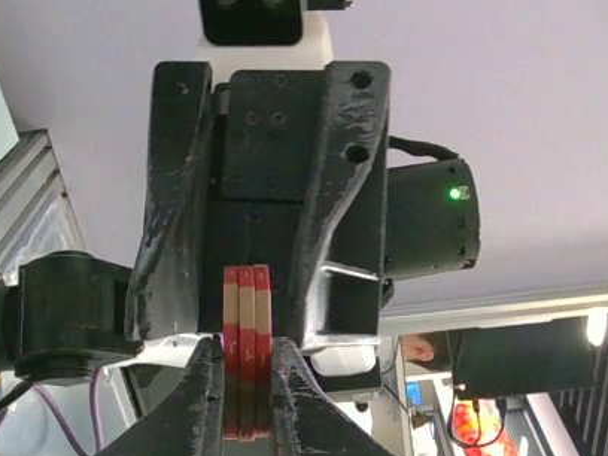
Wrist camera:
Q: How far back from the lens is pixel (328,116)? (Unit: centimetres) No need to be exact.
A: about 22cm
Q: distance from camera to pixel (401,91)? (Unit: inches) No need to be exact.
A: about 28in
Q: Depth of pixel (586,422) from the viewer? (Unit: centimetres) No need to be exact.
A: about 392cm
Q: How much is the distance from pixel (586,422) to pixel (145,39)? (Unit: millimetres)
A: about 3999mm
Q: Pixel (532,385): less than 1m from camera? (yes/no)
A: no
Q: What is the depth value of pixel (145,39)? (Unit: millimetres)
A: about 664mm
